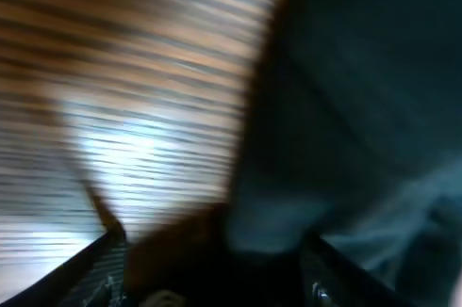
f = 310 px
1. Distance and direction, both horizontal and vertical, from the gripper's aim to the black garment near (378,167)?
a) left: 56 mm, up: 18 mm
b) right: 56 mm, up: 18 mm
b
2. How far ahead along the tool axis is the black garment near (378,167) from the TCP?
18 mm
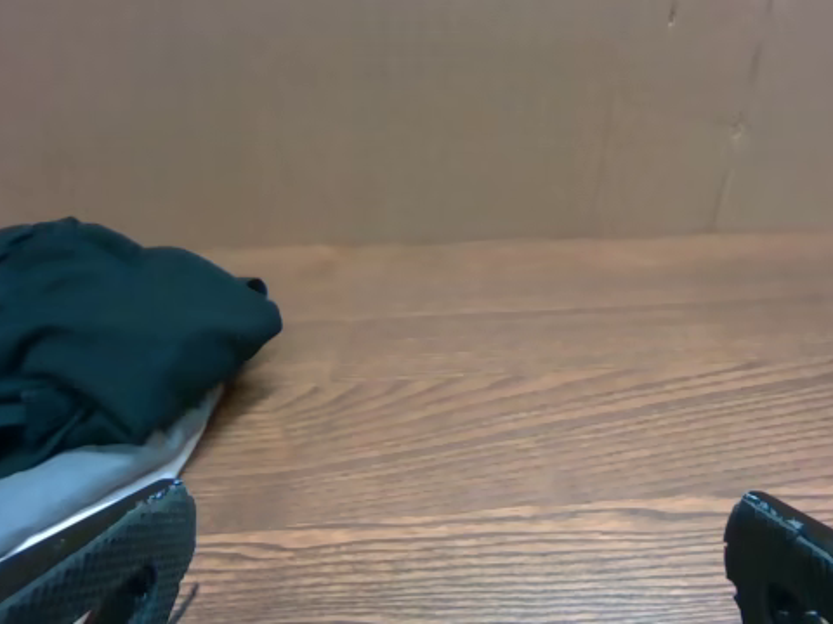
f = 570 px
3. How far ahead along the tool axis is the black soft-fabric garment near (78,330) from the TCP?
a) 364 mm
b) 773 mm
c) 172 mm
c
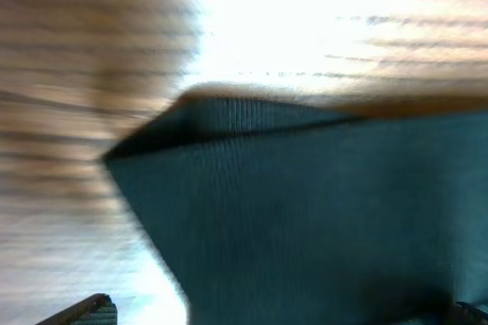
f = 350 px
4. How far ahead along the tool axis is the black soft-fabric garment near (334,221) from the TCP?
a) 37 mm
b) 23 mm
a
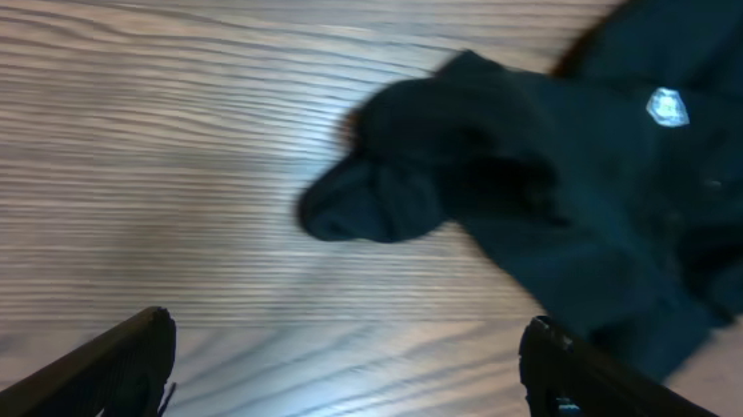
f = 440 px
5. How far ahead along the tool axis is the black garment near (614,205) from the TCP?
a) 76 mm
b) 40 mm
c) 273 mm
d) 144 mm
d
